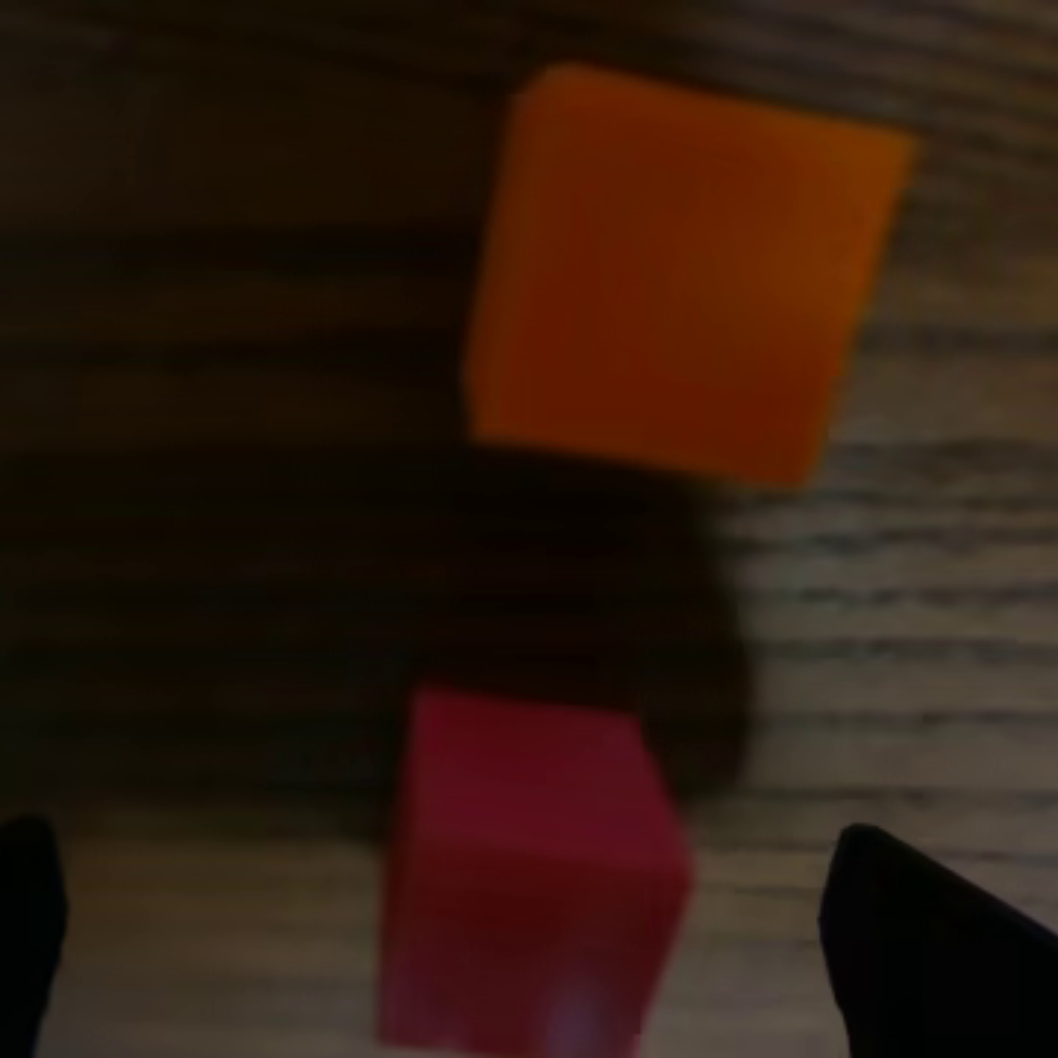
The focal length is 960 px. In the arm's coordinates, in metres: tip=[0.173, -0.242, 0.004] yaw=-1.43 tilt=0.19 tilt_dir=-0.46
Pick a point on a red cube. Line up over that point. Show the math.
Red cube: pixel (527, 871)
Going straight down, the gripper lands at: (433, 883)
Error right in the picture ≈ 0.007 m
Error up in the picture ≈ 0.010 m
Picture right, in the arm's axes = (cos(yaw), sin(yaw)) = (cos(-1.43), sin(-1.43)) = (0.140, -0.990)
Picture up, in the arm's axes = (-sin(yaw), cos(yaw)) = (0.990, 0.140)
Move = error right × picture right + error up × picture up = 0.007 × (0.140, -0.990) + 0.010 × (0.990, 0.140) = (0.011, -0.006) m
New position = tip + move = (0.173, -0.242) + (0.011, -0.006) = (0.184, -0.248) m
Length of the move = √(0.011² + (-0.006)²) = 0.013 m
Already lined up (within 0.02 m)? 0.013 < 0.02, so yes
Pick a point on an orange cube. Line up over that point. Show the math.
Orange cube: pixel (689, 271)
Going straight down, the gripper lands at: (433, 883)
Error right in the picture ≈ 0.017 m
Error up in the picture ≈ 0.060 m
Picture right, in the arm's axes = (cos(yaw), sin(yaw)) = (cos(-1.43), sin(-1.43)) = (0.140, -0.990)
Picture up, in the arm's axes = (-sin(yaw), cos(yaw)) = (0.990, 0.140)
Move = error right × picture right + error up × picture up = 0.017 × (0.140, -0.990) + 0.060 × (0.990, 0.140) = (0.062, -0.008) m
New position = tip + move = (0.173, -0.242) + (0.062, -0.008) = (0.235, -0.250) m
Length of the move = √(0.062² + (-0.008)²) = 0.063 m
Already lined up (within 0.02 m)? 0.063 ≥ 0.02, so no
